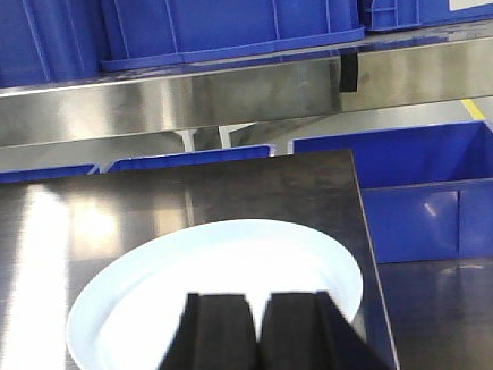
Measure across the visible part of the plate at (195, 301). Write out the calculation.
Actual span ≈ 18.1 cm
Endpoints: (70, 350), (343, 245)
Span in pixels = √((343 - 70)² + (350 - 245)²) = 292 px
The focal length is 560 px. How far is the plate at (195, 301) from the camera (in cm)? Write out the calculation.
Distance from the camera = focal length · actual span / span in pixels = 560 · 18.1 / 292 = 34.7 cm
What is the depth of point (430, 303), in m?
1.033
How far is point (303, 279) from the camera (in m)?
0.376
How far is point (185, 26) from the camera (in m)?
0.741
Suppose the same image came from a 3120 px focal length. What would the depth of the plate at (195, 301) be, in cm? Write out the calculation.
Distance from the camera = focal length · actual span / span in pixels = 3120 · 18.1 / 292 = 193.4 cm
